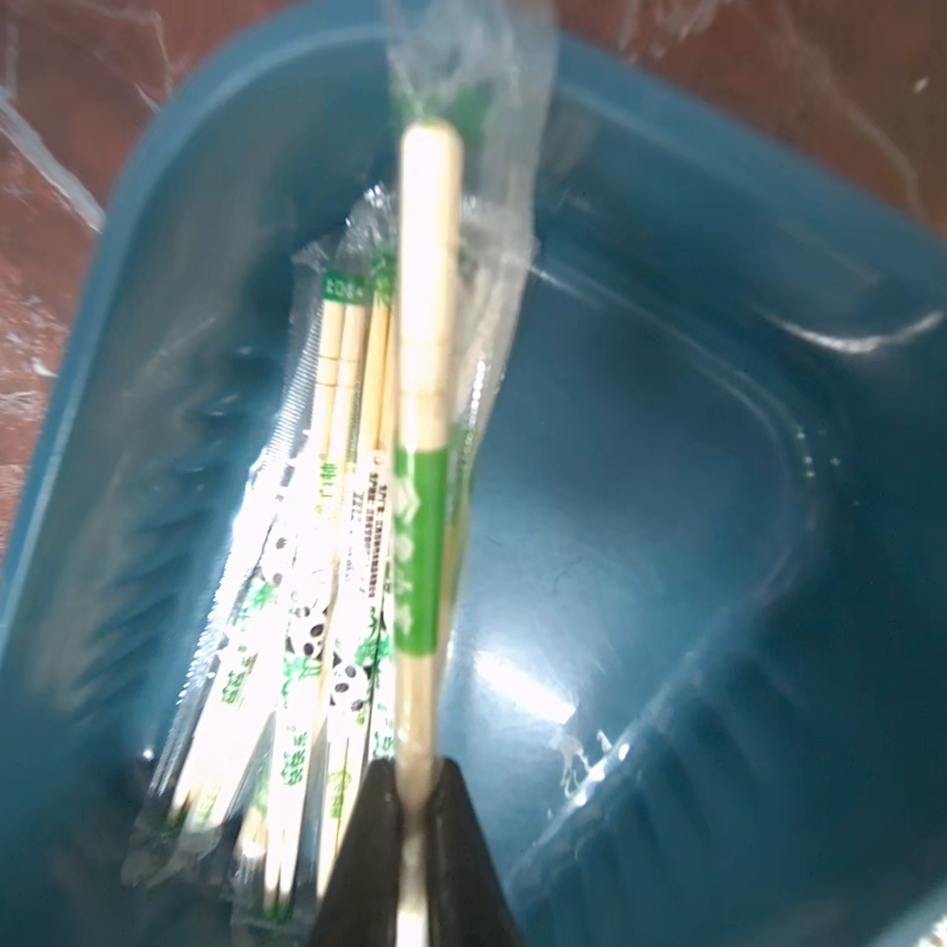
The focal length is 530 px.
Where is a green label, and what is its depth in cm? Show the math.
Pixel: (417, 468)
Edge pixels: (414, 654), (422, 452)
Span in pixels = sqrt((422 - 414)^2 + (654 - 452)^2) = 202 px
Physical span: about 2.5 cm
Depth = focal length * physical span / span in pixels = 530 * 2.5 / 202 = 6.6 cm
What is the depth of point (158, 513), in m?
0.14
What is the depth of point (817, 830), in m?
0.10
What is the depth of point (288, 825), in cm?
17.1
